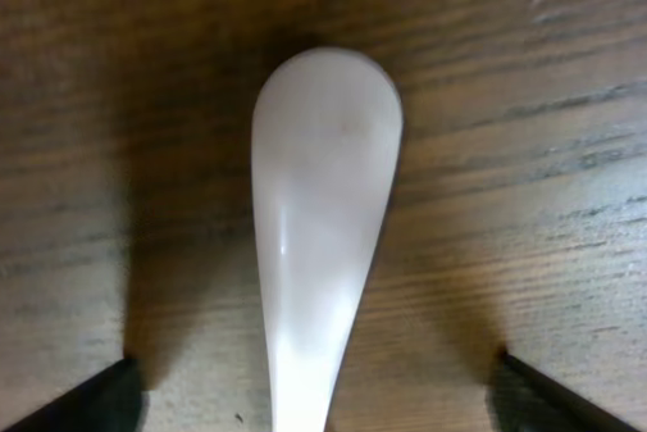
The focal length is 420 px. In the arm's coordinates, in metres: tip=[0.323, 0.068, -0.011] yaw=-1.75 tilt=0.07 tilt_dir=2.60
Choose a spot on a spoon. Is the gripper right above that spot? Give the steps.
Spoon: pixel (328, 104)
Spot straight below the gripper: (316, 379)
Gap right in the image: about 0.002 m
Gap up in the image: about 0.063 m
Image right, in the arm's axes = (cos(yaw), sin(yaw)) = (cos(-1.75), sin(-1.75)) = (-0.178, -0.984)
Image up, in the arm's axes = (-sin(yaw), cos(yaw)) = (0.984, -0.178)
Move = gap right * image right + gap up * image up = 0.002 * (-0.178, -0.984) + 0.063 * (0.984, -0.178) = (0.062, -0.013) m
Goal = tip + move = (0.323, 0.068) + (0.062, -0.013) = (0.385, 0.055) m
Distance to move = sqrt(0.062^2 + (-0.013)^2) = 0.063 m
Lined up (within 0.02 m)? 0.063 >= 0.02, so no
